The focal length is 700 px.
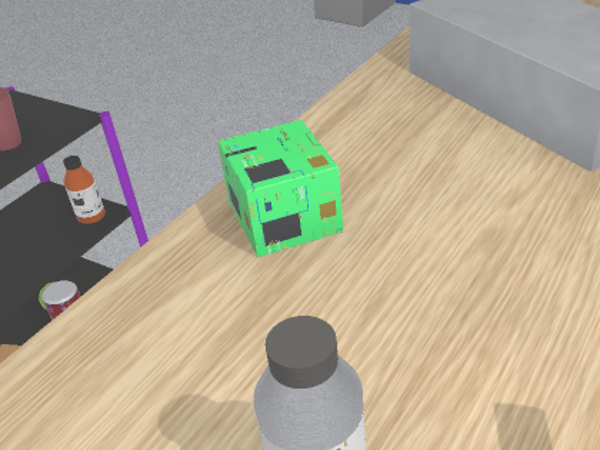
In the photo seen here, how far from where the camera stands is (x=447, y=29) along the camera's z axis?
651mm

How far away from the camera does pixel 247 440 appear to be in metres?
0.390

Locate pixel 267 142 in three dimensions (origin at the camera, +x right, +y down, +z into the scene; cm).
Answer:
(-2.3, -6.1, 52.8)

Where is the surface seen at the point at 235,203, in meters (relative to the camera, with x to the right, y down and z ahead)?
(-0.049, -0.016, 0.544)

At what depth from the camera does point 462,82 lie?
0.661 meters

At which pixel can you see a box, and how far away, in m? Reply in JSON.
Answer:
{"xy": [282, 186], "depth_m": 0.487}

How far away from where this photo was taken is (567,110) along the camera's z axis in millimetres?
559

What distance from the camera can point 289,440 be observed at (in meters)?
0.298

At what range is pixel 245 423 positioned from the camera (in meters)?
0.399

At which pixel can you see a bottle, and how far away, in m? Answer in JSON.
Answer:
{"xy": [312, 426], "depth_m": 0.294}

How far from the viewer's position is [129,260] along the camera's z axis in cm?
52.6

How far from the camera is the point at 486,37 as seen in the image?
61.2cm
